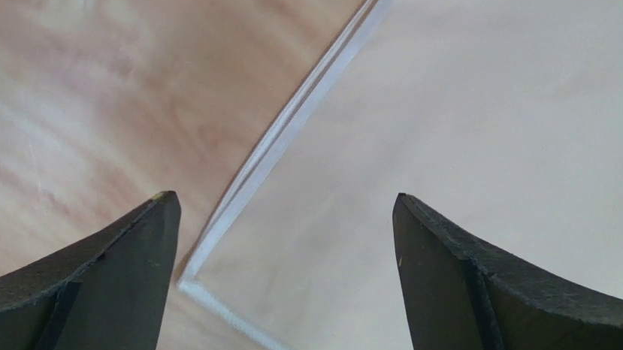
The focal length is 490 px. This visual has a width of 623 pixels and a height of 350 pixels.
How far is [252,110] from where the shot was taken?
282mm

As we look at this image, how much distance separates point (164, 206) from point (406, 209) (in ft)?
0.21

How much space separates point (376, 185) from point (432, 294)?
20.6 cm

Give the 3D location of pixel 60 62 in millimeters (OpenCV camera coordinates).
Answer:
(-131, -59, 245)

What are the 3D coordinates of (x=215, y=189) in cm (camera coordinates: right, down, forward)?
(-5.6, 0.8, 28.3)

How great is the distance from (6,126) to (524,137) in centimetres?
32.2

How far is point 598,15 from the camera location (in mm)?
346

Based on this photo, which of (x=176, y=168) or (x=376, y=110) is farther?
(x=376, y=110)

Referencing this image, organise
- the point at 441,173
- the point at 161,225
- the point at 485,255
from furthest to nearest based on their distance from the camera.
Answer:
the point at 441,173 > the point at 161,225 > the point at 485,255

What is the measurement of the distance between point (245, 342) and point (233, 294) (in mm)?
33

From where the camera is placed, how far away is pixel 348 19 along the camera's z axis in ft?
0.95

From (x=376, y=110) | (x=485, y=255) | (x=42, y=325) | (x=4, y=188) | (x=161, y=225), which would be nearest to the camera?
(x=42, y=325)

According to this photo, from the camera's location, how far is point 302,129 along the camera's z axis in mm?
293

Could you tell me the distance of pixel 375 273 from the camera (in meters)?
0.33

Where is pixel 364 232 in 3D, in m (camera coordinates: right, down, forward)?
(0.033, 0.037, 0.319)

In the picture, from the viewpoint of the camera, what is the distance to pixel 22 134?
24.5cm

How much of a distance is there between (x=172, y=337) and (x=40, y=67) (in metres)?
0.17

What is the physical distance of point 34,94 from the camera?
0.24 meters

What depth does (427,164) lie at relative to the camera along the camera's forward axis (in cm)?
32.4

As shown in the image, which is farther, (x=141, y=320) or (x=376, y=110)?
(x=376, y=110)

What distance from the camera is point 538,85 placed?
34.0 centimetres

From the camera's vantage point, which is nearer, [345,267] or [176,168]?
[176,168]

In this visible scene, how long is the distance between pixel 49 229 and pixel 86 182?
0.03 m
